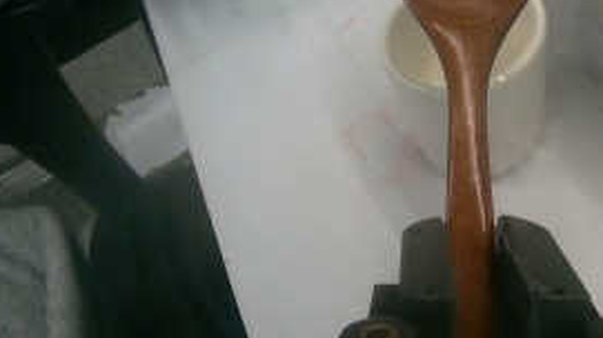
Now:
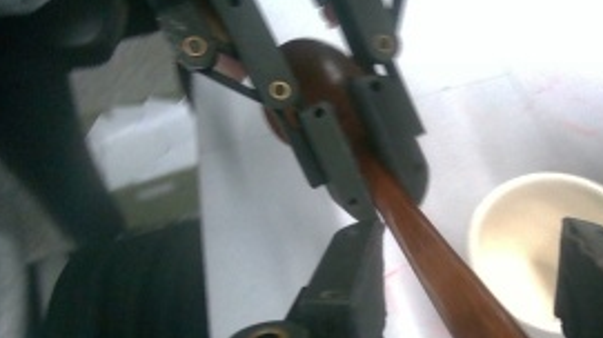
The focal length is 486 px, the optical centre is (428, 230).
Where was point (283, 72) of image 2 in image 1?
moved
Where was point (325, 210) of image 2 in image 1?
[285, 92]
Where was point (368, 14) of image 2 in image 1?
out of view
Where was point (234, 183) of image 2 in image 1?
[203, 92]
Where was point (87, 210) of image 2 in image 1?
[108, 180]
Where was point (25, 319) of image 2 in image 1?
[71, 261]
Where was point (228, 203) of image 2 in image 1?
[200, 110]
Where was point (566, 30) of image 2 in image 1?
out of view
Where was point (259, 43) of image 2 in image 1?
moved
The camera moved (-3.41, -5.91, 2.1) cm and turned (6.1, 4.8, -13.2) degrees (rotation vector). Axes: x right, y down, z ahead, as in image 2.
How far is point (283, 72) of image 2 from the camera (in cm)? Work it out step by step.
In image 1: it moved, so can't triangulate
Depth by eye ≈ 12.7 cm
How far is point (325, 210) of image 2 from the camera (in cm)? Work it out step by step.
In image 1: (285, 92)
Lens distortion: small
Without the rotation = (285, 92) rotated by (-6.1, -4.8, 13.2) degrees = (274, 110)
Shift in y = 110 - 210 = -100 px
Pixels from centre = 110 - 230 = -120 px
Depth = (focal length × move down - pixels from centre × move ahead) / shift = (486 × (-5.91) - (-120) × 2.1) / (-100) = (-2872.26 - (-252)) / (-100) = -2620.26 / (-100) = 26.2 cm
